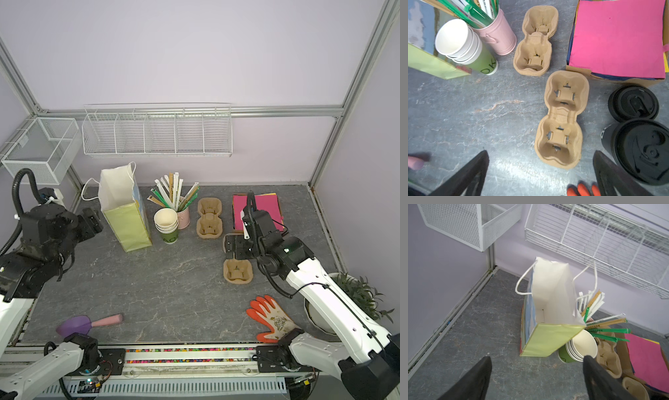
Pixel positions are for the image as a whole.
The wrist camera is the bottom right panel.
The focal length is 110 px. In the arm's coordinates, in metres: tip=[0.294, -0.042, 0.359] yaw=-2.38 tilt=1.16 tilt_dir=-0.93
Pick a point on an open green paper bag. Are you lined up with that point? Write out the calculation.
Open green paper bag: at (547, 305)
Going straight down, the gripper lands at: (505, 388)
Offset right in the image ≈ 0.141 m
Offset up in the image ≈ 0.286 m
Image right, in the arm's axes = (cos(yaw), sin(yaw)) = (cos(-2.38), sin(-2.38)) = (-0.724, -0.690)
Image up, in the arm's axes = (-sin(yaw), cos(yaw)) = (0.690, -0.724)
Move = offset right × image right + offset up × image up = 0.141 × (-0.724, -0.690) + 0.286 × (0.690, -0.724) = (0.095, -0.304) m
Goal = tip + move = (0.294, -0.042) + (0.095, -0.304) = (0.389, -0.346) m
Distance to move = √(0.095² + (-0.304)²) = 0.318 m
Lined up (within 0.02 m)? 0.318 ≥ 0.02, so no
